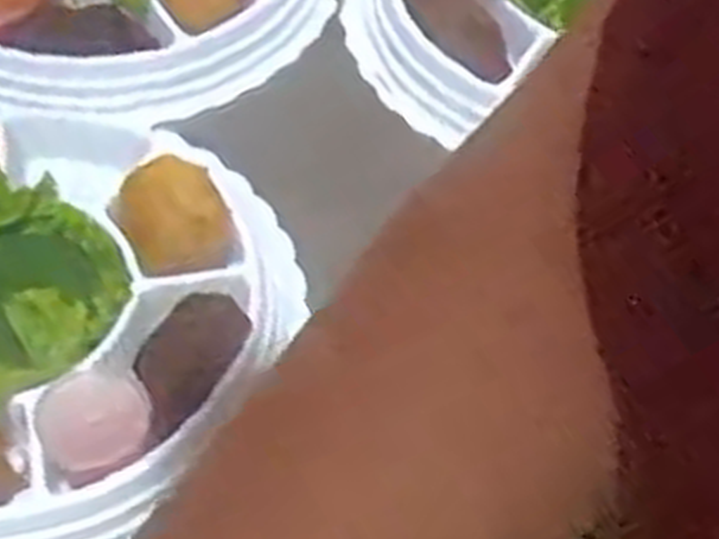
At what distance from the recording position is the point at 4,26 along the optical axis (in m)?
0.59

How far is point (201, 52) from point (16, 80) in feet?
0.28

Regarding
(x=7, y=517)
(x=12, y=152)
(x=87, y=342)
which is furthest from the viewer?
(x=12, y=152)

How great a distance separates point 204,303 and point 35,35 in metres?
0.17

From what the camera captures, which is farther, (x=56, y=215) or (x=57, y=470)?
(x=56, y=215)

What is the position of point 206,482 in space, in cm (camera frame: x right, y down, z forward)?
(-3.8, 5.3, 31.7)

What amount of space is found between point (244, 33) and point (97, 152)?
0.09 metres

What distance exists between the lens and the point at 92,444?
17.80 inches

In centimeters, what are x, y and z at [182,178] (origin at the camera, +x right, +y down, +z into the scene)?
(-7.3, -3.7, 52.9)

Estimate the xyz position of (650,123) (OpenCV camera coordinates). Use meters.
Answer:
(0.059, -0.029, 0.266)

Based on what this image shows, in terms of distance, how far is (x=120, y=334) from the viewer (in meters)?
0.49

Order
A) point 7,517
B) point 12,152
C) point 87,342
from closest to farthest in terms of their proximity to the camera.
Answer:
point 7,517
point 87,342
point 12,152

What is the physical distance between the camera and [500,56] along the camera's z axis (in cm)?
60.5

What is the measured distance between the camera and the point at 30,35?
0.59 metres

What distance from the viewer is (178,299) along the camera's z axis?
500mm

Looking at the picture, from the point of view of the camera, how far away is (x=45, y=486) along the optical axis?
444 mm

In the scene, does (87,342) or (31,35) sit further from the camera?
(31,35)

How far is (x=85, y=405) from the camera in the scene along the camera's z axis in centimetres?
46.4

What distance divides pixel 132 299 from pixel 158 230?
3.8 cm

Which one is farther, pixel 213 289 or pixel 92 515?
pixel 213 289

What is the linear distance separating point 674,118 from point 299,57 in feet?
1.28

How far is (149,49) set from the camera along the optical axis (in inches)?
23.83

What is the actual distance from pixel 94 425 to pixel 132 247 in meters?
0.09
